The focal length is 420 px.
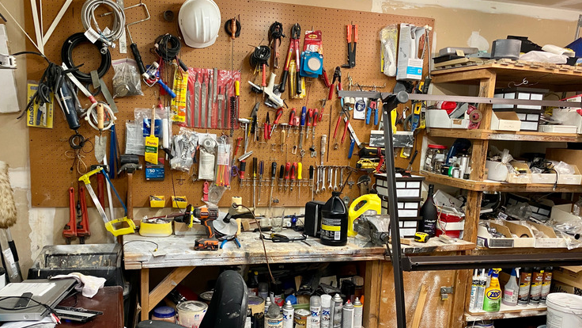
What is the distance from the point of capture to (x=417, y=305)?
2.46 metres

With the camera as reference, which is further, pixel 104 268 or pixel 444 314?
pixel 444 314

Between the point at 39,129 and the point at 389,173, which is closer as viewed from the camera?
the point at 389,173

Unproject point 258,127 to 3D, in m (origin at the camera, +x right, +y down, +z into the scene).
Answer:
(-0.21, -0.23, 2.66)

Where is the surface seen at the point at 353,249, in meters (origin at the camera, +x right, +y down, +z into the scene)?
(0.34, 0.47, 2.30)

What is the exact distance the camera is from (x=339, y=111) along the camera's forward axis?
9.09 feet

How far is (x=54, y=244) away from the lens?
2.51m

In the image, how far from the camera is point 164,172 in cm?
258

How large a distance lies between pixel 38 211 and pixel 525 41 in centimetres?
318

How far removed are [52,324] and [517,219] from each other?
281cm

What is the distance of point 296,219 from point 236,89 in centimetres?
91

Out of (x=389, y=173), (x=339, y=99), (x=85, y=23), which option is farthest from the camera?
(x=339, y=99)

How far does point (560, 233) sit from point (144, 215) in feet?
8.84

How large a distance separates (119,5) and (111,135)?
0.75 metres

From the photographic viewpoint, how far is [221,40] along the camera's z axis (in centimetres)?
256

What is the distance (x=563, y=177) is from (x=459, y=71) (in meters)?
0.92

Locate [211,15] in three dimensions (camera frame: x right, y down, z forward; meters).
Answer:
(-0.45, -0.85, 2.38)

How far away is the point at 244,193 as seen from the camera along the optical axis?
271cm

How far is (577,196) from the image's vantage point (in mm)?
3068

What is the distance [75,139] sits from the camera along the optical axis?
8.02 feet

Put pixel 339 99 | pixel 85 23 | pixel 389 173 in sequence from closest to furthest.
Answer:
pixel 389 173, pixel 85 23, pixel 339 99

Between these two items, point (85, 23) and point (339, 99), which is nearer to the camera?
point (85, 23)

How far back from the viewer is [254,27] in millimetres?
2590
